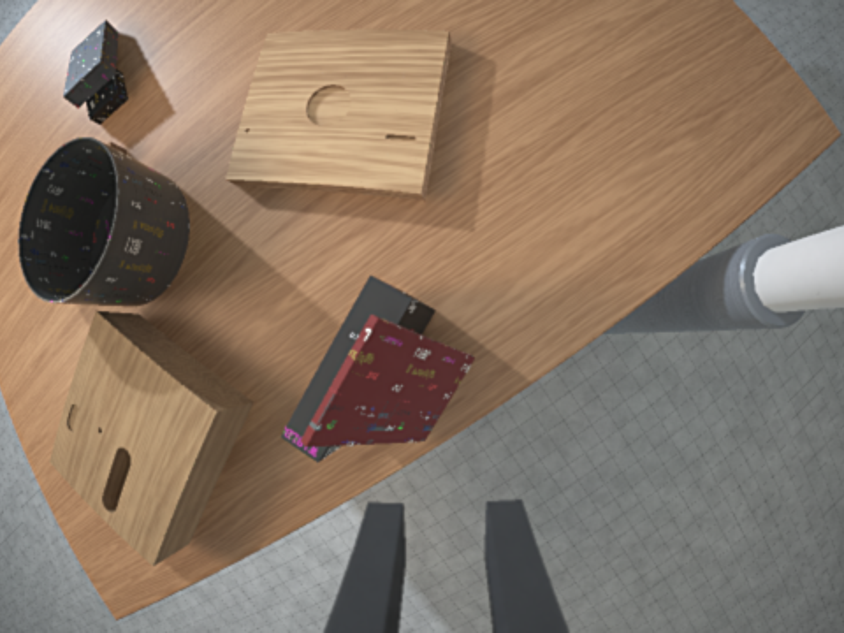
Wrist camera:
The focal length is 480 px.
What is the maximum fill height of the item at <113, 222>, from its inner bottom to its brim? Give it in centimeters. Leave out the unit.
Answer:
11
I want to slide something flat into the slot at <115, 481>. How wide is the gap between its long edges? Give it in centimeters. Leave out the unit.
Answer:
2
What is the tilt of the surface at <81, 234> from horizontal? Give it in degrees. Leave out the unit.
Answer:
88
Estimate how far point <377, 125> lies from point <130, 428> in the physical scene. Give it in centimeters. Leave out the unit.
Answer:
37
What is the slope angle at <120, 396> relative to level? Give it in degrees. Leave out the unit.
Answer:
0
